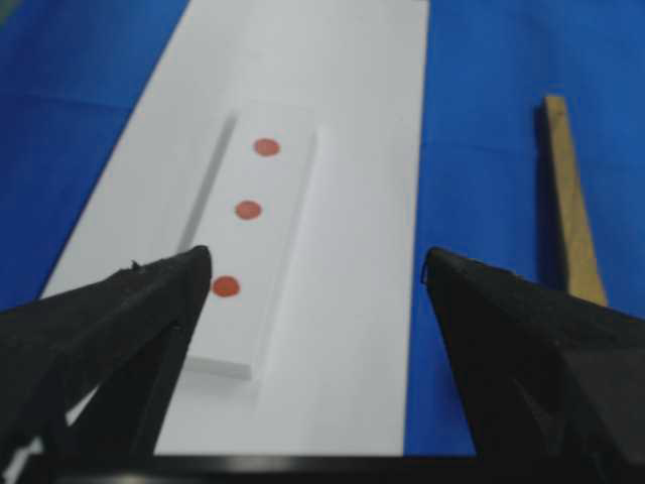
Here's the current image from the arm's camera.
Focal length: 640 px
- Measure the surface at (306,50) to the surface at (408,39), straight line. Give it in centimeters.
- 9.7 cm
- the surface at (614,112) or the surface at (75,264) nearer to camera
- The surface at (75,264)
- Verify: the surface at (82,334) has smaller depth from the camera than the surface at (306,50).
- Yep
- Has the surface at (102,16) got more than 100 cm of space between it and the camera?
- Nope
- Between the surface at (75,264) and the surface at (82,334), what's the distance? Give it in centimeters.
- 33.5 cm
